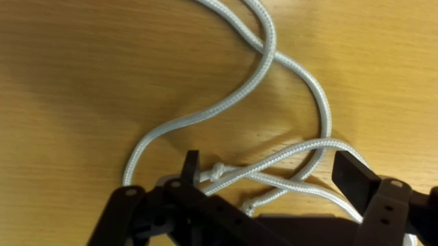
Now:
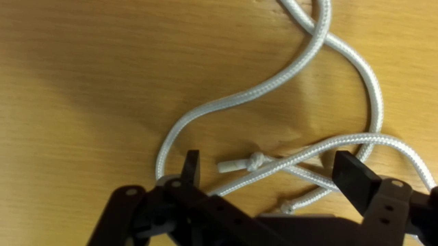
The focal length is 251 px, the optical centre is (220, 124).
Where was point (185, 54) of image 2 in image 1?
[143, 76]
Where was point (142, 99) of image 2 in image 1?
[104, 120]
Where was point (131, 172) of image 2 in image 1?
[98, 190]
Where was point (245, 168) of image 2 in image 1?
[208, 179]
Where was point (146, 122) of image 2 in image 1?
[109, 141]
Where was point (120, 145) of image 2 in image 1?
[85, 166]
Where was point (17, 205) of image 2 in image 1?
out of view
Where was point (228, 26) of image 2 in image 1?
[183, 48]
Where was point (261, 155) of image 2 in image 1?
[221, 166]
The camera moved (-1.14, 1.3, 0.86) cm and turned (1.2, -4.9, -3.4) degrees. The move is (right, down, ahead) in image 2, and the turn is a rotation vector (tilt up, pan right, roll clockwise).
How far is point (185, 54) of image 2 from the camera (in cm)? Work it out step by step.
In image 1: (143, 76)
Lens distortion: small
With the camera's turn undone = (143, 76) rotated by (-1.2, 4.9, 3.4) degrees = (169, 79)
Shift in y = 79 - 54 = 25 px
Pixels from centre = 79 - 124 = -45 px
Depth = (focal length * move down - pixels from centre * move ahead) / shift = (251 * 1.3 - (-45) * 0.86) / 25 = (326.3 - (-38.7)) / 25 = 365 / 25 = 14.6 cm
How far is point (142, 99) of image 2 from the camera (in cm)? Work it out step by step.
In image 1: (104, 120)
Lens distortion: small
With the camera's turn undone = (104, 120) rotated by (-1.2, 4.9, 3.4) degrees = (129, 119)
Shift in y = 119 - 99 = 20 px
Pixels from centre = 119 - 124 = -5 px
Depth = (focal length * move down - pixels from centre * move ahead) / shift = (251 * 1.3 - (-5) * 0.86) / 20 = (326.3 - (-4.3)) / 20 = 330.6 / 20 = 16.5 cm
